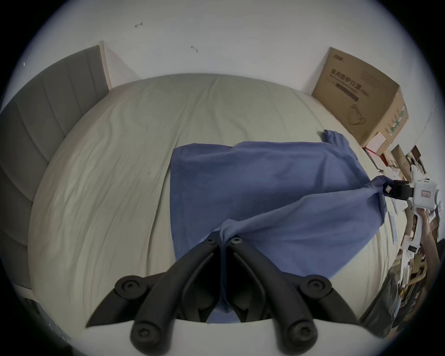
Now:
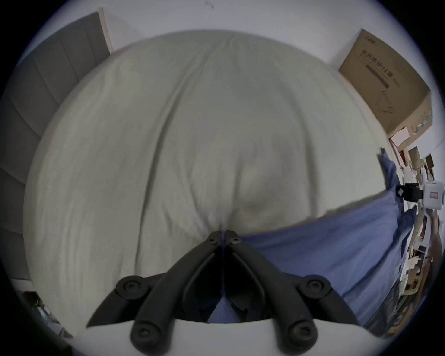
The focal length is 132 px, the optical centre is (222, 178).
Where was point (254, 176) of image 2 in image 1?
[231, 210]
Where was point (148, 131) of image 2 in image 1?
[158, 183]
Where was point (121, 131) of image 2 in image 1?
[137, 180]
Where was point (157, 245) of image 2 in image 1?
[172, 257]
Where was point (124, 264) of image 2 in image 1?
[147, 273]
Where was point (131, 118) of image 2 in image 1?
[143, 170]
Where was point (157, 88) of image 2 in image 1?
[159, 146]
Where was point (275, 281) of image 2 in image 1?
on the gripper
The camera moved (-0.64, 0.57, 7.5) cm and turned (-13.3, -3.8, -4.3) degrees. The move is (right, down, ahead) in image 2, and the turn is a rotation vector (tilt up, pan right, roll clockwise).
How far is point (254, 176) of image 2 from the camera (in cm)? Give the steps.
Same point in image 1: (231, 210)
Lens distortion: small
Without the rotation = (231, 210) rotated by (13.3, 3.8, 4.3) degrees = (238, 180)
Shift in x = 238 - 254 = -16 px
Pixels from centre = 238 - 222 = 16 px
Depth = (focal length · move right - pixels from centre · move ahead) / shift = (132 · (-0.64) - 16 · 7.5) / (-16) = (-84.48 - 120) / (-16) = -204.48 / (-16) = 12.8 cm
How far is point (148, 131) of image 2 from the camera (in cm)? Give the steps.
Same point in image 1: (158, 183)
Lens distortion: too large to triangulate
Depth ≈ 12.8 cm
